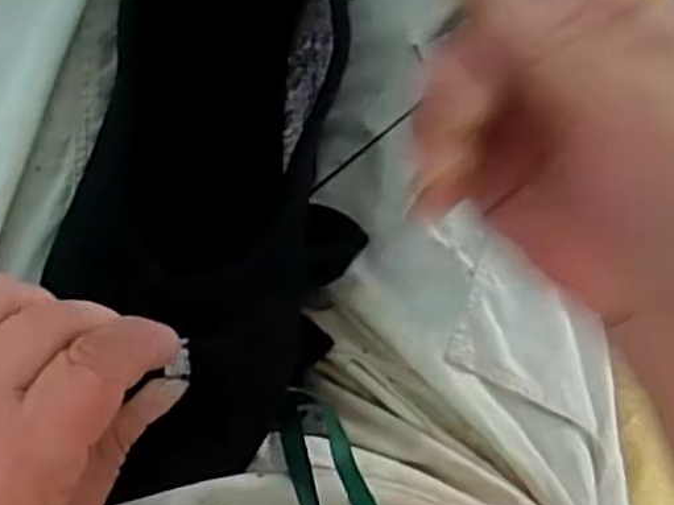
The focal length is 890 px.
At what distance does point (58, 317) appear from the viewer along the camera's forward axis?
264mm

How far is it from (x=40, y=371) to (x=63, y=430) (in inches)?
0.76

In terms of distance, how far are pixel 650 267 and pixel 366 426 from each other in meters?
0.168

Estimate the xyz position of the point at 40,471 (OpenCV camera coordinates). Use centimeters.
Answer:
(-8.2, 6.0, 23.9)

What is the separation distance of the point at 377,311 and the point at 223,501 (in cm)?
10.9

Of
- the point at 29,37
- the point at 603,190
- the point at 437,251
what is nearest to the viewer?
the point at 603,190

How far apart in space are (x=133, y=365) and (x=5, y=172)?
0.117 m

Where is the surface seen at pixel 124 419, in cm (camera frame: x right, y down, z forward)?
(-7.0, 5.4, 28.6)

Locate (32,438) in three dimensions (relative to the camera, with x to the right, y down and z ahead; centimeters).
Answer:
(-8.5, 5.1, 24.0)

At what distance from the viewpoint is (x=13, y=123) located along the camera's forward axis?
1.088ft

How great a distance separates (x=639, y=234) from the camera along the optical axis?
24.9 cm

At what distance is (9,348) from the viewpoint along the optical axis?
253 mm

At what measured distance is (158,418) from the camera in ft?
0.976

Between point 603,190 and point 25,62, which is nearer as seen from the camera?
point 603,190

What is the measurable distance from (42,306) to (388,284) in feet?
0.542

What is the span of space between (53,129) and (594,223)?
0.672 ft

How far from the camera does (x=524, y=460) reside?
0.391 metres

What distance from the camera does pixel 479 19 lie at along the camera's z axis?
0.787 feet

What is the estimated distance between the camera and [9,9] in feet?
1.062

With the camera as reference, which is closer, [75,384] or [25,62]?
[75,384]

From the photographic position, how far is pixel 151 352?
27.3 centimetres

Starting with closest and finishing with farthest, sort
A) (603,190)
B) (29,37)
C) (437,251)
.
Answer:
(603,190) → (29,37) → (437,251)

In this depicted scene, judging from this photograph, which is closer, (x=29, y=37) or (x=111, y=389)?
(x=111, y=389)
